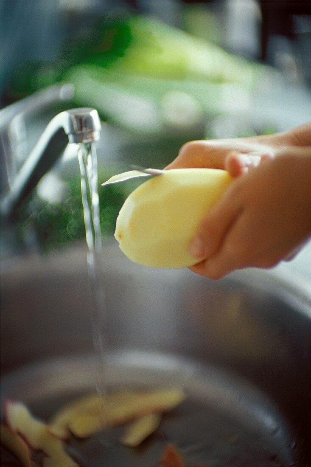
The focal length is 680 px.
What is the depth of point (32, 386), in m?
0.52
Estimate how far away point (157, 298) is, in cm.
53.3
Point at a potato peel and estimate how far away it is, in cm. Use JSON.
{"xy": [114, 410], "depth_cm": 49.0}
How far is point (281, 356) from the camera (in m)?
0.48
